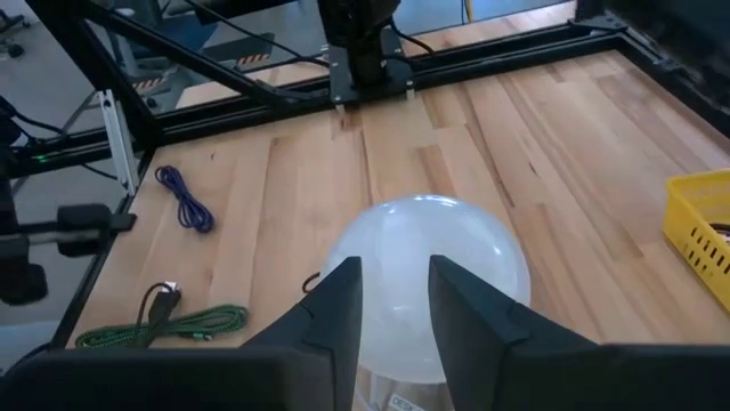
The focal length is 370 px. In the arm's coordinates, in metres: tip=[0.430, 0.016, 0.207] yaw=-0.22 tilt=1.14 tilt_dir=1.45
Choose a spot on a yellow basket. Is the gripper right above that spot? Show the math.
Yellow basket: pixel (686, 212)
Where the gripper would land: (412, 337)
Gap right in the image ≈ 0.218 m
Gap up in the image ≈ 0.139 m
Image right, in the arm's axes = (cos(yaw), sin(yaw)) = (cos(-0.22), sin(-0.22)) = (0.976, -0.218)
Image up, in the arm's axes = (-sin(yaw), cos(yaw)) = (0.218, 0.976)
Move = gap right × image right + gap up × image up = 0.218 × (0.976, -0.218) + 0.139 × (0.218, 0.976) = (0.243, 0.088) m
Goal = tip + move = (0.430, 0.016) + (0.243, 0.088) = (0.673, 0.104) m
Distance to move = √(0.243² + 0.088²) = 0.258 m
Lined up (within 0.02 m)? 0.258 ≥ 0.02, so no
